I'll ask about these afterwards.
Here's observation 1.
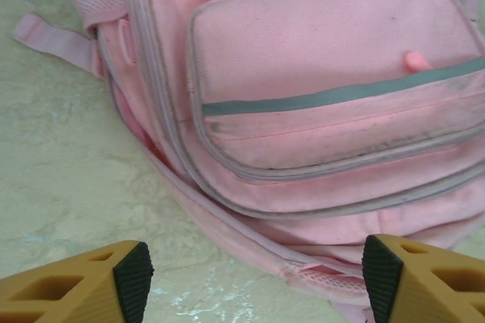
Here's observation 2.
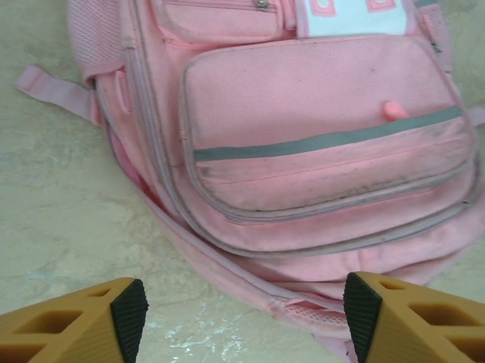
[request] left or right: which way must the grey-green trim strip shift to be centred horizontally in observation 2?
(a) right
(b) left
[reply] b
